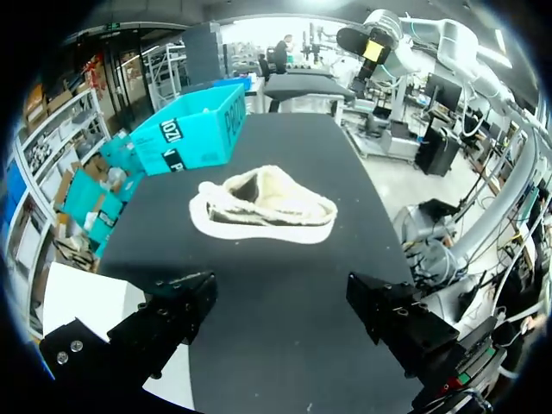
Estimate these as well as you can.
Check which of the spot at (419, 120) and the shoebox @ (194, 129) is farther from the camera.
The spot at (419, 120), I'd say.
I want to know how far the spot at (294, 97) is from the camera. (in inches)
It's about 45.2 in away.
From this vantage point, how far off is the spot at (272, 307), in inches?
Depth: 9.5 in.
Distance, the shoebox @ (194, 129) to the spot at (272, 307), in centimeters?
41.6 cm
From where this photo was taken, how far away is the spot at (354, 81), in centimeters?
It's about 27.2 cm away.
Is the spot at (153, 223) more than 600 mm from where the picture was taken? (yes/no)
No.
